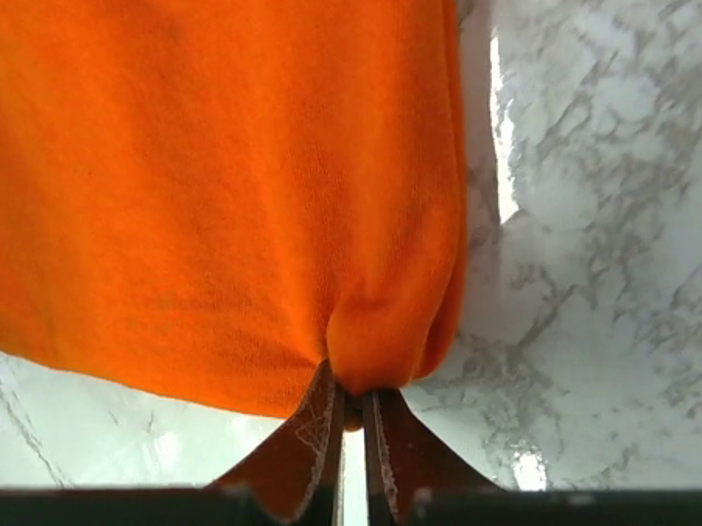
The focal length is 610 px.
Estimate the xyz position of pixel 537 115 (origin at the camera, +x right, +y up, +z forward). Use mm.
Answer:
(33, 26, 108)

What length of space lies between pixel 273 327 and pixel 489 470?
0.063m

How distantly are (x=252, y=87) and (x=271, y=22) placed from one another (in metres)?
0.015

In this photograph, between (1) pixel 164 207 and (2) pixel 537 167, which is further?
(1) pixel 164 207

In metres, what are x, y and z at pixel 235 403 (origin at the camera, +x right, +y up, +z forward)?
(-0.032, -0.039, 0.169)

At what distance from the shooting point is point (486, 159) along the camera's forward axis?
4.56 inches

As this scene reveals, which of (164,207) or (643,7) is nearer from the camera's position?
(643,7)

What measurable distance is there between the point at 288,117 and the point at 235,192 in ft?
0.088

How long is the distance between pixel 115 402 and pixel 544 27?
19.7 cm

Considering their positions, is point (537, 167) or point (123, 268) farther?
point (123, 268)

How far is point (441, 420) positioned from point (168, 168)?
0.089 m

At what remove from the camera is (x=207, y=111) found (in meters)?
0.138

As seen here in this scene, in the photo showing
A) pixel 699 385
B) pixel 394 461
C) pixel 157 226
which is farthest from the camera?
pixel 157 226

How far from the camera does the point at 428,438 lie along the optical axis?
0.308ft

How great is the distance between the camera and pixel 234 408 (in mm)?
171

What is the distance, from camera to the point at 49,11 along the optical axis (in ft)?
0.482

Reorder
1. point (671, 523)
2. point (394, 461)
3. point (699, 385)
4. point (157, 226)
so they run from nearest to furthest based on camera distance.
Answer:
point (671, 523) → point (394, 461) → point (699, 385) → point (157, 226)

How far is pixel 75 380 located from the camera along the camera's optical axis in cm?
23.8

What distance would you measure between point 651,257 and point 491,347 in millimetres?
39

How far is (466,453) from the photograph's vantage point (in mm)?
145

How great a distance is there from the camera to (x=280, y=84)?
12.2cm

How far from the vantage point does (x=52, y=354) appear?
0.691ft

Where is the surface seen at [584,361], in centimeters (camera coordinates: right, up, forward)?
(4.7, -2.0, 12.0)
